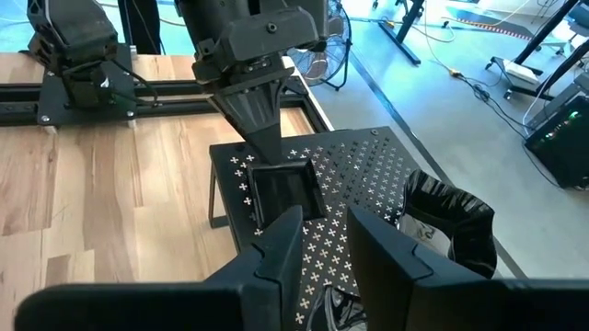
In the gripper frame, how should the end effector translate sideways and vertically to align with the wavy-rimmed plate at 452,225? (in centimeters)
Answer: 13.3 to the right and 9.7 down
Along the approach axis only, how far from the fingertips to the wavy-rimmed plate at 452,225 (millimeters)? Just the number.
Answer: 149
